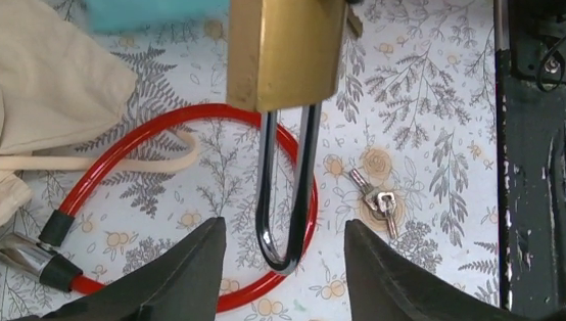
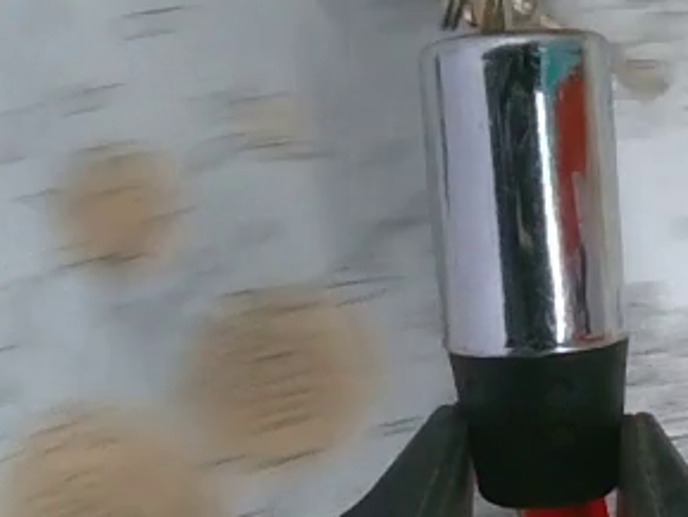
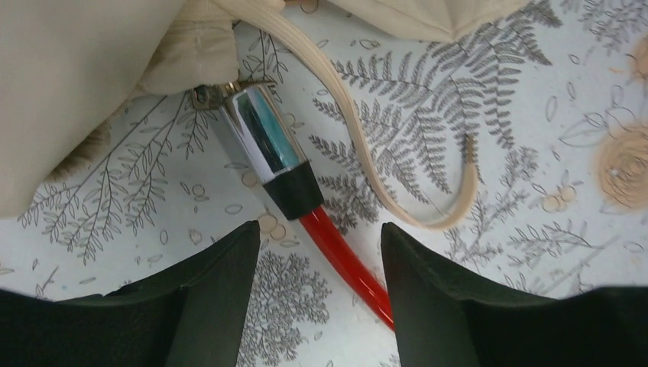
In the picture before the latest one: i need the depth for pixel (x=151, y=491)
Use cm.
18.6 cm
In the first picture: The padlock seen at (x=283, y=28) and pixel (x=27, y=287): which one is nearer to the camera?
The padlock seen at (x=283, y=28)
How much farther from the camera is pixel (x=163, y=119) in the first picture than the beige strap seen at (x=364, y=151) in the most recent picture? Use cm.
21.5 cm
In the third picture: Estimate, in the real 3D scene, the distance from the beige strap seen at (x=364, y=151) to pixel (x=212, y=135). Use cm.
7.5 cm
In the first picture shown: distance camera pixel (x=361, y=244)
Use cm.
11.5 cm
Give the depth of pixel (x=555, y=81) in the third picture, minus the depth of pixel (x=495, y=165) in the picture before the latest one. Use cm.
4.2 cm
